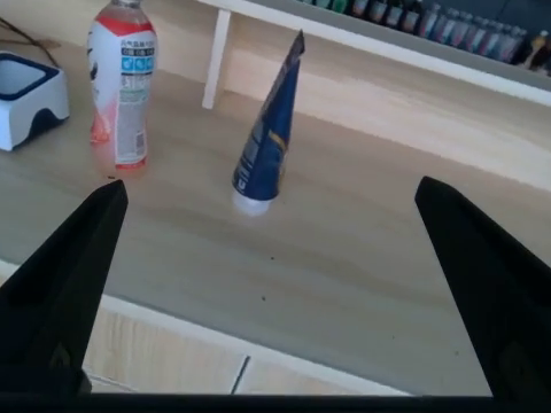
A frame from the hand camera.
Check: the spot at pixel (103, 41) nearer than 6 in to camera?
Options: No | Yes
No
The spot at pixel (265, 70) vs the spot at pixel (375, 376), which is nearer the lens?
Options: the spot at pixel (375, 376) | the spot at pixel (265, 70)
the spot at pixel (375, 376)
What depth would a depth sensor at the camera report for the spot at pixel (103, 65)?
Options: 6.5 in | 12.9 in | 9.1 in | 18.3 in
12.9 in
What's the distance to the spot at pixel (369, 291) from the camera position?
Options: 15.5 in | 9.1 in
15.5 in
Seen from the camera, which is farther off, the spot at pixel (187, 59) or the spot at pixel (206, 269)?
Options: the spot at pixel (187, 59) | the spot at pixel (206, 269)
the spot at pixel (187, 59)
